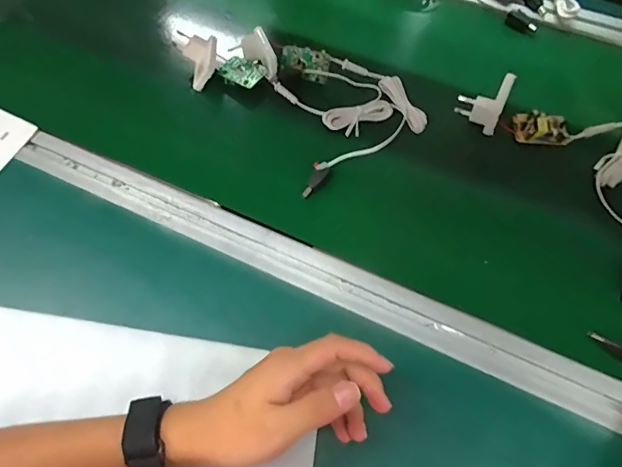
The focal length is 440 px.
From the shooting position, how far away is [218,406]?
29.9 cm

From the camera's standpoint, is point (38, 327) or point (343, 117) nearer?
point (38, 327)

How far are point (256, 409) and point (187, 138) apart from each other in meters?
0.457

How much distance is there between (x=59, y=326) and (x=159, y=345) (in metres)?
0.091

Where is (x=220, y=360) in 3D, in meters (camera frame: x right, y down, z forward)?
(-0.076, 0.106, 0.364)

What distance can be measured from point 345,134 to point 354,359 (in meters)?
0.263

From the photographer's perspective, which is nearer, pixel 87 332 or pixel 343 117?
pixel 87 332

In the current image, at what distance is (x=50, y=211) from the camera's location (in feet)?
1.450

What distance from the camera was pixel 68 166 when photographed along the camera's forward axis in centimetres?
45.6

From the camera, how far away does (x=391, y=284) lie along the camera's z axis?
402 millimetres

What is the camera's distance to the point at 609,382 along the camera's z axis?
14.76 inches

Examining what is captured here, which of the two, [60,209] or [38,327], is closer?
[38,327]

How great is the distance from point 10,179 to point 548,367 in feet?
1.793

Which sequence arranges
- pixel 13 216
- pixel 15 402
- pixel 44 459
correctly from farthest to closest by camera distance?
pixel 13 216 > pixel 15 402 > pixel 44 459

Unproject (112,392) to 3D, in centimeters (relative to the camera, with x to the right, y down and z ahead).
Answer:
(-16.4, 13.1, 35.8)

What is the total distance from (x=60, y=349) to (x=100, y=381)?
0.154 feet

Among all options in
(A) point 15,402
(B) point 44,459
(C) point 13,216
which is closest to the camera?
(B) point 44,459

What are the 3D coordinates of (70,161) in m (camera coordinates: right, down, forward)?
(-0.260, -0.078, 0.459)

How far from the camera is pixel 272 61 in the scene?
48.7 cm

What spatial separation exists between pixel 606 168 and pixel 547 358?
0.674 ft

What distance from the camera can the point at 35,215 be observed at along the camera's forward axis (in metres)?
0.442

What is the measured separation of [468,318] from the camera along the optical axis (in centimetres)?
39.3

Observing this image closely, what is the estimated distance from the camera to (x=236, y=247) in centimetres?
41.6
